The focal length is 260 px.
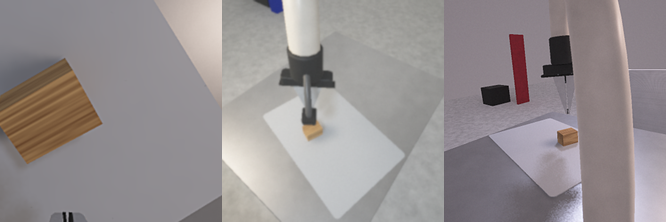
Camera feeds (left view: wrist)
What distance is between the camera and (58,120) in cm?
14.3

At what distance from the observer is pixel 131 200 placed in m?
0.225

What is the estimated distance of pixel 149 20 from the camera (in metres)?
0.173

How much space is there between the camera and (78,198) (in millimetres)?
212

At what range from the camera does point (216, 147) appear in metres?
0.226

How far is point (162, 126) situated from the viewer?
0.206 metres

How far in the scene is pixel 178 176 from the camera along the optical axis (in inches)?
8.98

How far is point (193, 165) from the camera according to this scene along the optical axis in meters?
0.227

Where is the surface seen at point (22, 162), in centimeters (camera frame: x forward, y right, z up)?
(18.6, -6.6, -3.9)

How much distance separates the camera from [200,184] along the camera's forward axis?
0.237m
